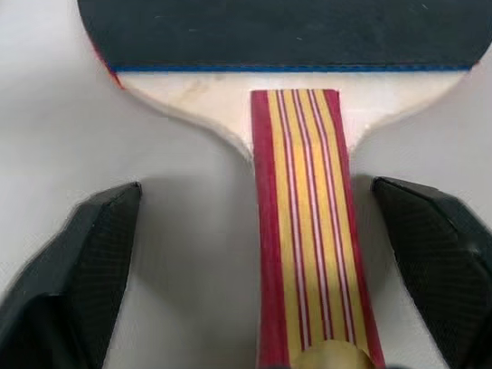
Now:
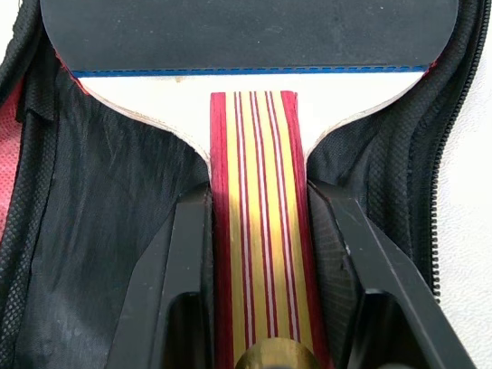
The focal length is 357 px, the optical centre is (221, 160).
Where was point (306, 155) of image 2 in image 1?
moved
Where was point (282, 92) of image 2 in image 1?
moved
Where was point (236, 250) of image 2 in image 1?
moved
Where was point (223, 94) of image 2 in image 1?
moved
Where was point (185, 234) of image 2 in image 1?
on the gripper
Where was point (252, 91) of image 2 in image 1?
moved
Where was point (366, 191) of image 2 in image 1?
out of view
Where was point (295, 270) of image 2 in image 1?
moved
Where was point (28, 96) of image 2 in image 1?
out of view
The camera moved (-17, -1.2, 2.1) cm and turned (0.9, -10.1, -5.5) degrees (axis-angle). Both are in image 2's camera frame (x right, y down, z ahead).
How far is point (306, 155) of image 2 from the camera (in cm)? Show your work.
Same point in image 1: it moved, so can't triangulate
Estimated depth ≈ 9.4 cm
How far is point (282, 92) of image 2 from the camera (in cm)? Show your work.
Same point in image 1: it moved, so can't triangulate
Estimated depth ≈ 10.3 cm
